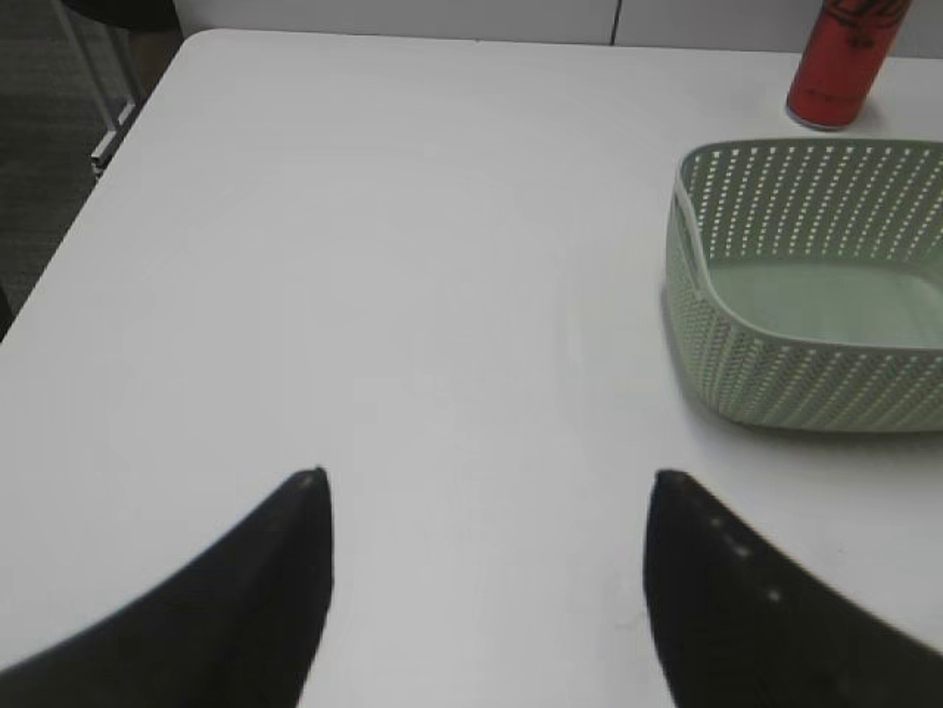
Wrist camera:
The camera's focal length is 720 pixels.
How far must the end effector move forward until its tips are level with the basket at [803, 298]? I need it in cm. Answer in JSON.
=> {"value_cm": 35.3}
How far laterally do the gripper fingers have to travel to be aligned with the basket? I need it in cm. Answer in JSON. Use signs: + is right.
=> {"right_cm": 21.0}
